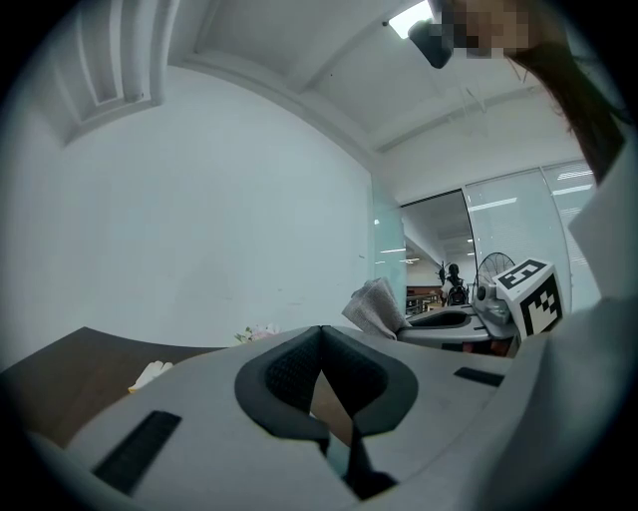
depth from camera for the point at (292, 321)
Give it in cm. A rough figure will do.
Roughly 89 cm.
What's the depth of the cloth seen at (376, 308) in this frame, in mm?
159 mm or so.
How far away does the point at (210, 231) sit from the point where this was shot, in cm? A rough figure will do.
Close to 67 cm.
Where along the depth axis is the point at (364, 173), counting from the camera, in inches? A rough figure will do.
70 in.
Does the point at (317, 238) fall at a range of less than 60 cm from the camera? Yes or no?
No.
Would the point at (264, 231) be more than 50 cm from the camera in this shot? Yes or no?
Yes.
